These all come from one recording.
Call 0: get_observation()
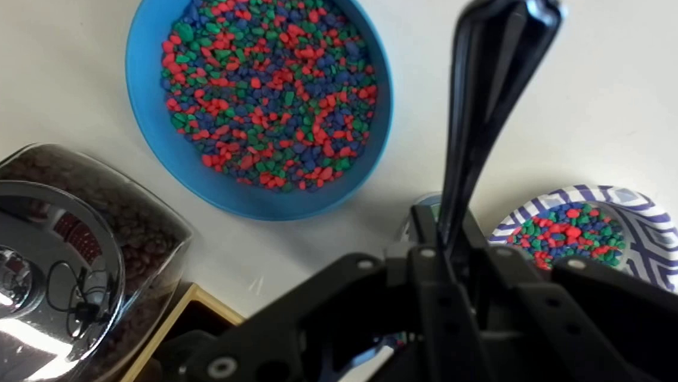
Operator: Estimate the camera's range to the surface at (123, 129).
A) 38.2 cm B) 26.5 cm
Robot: A)
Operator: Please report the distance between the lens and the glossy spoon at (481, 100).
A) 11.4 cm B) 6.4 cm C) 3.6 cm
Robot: A)
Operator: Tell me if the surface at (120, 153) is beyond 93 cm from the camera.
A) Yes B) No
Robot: B)
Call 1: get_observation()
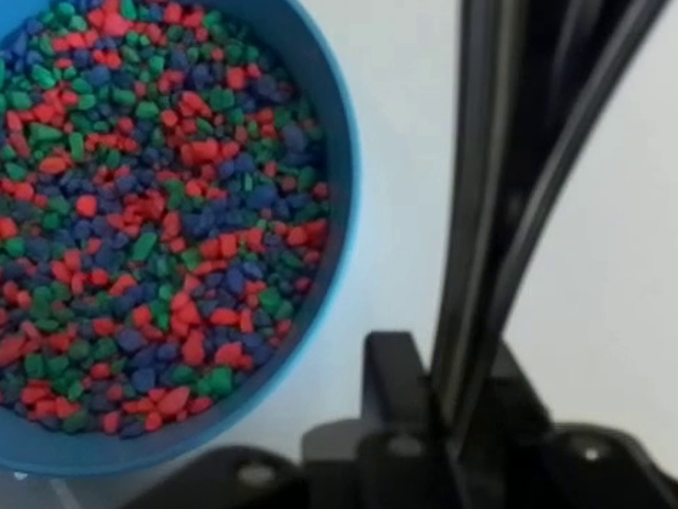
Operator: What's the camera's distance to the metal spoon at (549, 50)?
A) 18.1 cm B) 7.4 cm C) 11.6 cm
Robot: C)
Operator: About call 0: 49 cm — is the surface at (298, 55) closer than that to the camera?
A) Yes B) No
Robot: A)
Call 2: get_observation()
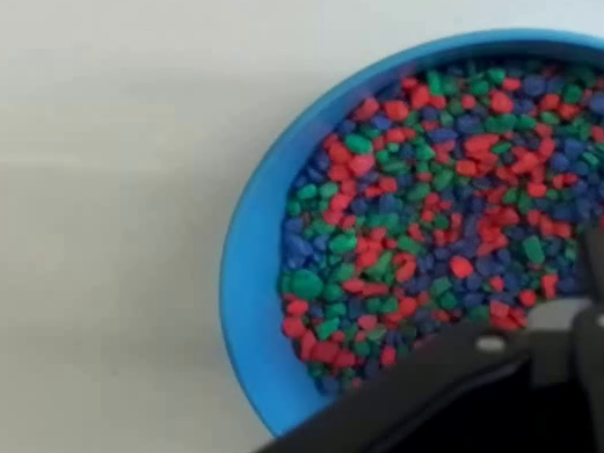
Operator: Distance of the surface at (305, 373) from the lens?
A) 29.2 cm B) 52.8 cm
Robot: A)
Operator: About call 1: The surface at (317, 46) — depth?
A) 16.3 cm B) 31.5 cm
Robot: B)
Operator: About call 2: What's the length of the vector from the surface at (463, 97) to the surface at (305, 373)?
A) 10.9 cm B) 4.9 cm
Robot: A)
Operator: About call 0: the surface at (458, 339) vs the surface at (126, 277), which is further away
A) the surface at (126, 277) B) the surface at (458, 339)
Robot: A)
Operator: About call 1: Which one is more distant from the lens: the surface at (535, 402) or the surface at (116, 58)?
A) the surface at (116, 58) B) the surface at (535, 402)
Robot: A)
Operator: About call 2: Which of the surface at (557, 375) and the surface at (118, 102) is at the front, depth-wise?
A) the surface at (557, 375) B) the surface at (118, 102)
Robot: A)
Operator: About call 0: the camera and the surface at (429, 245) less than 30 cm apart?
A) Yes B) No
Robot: A)
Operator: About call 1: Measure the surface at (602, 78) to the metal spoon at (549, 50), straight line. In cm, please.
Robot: 0.7 cm
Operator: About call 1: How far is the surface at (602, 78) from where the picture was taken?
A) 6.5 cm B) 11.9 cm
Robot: B)
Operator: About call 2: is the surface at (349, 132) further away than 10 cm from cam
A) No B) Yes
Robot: B)
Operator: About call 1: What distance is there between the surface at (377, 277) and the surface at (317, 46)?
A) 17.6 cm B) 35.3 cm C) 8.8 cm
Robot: C)
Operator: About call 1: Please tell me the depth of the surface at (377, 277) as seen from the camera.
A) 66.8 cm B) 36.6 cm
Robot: B)
